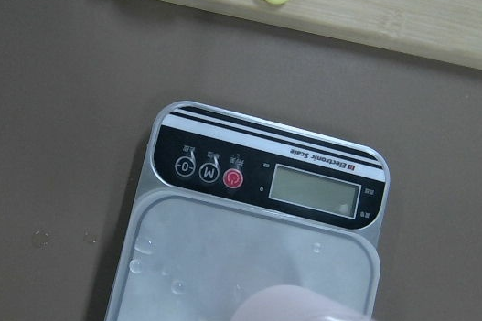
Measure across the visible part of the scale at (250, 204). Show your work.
Actual size ≈ 14.4 cm
Opposite edges: (123, 244), (372, 305)
Apparent size = √((372 − 123)² + (305 − 244)²) = 256 px
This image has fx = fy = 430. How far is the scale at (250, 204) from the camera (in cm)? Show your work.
Distance = focal length × actual size ÷ apparent size = 430 × 14.4 ÷ 256 = 24.2 cm
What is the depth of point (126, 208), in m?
0.264
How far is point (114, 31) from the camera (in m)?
0.268
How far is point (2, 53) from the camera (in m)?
0.261
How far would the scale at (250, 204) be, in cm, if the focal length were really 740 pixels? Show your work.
Distance = focal length × actual size ÷ apparent size = 740 × 14.4 ÷ 256 = 41.6 cm
